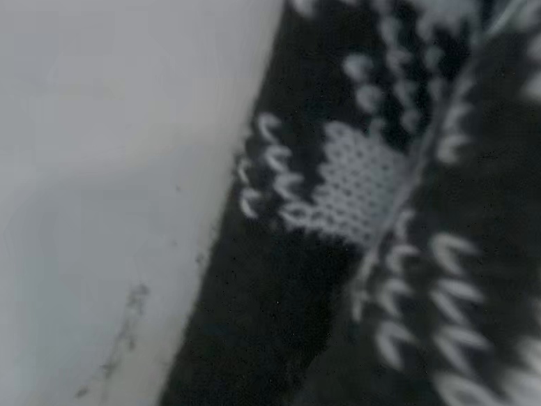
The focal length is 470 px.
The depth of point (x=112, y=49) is 9.7 cm.
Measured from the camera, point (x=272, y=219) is 9.5 cm away.
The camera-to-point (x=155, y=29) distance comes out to 9.7 cm.
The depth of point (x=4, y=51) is 9.6 cm.
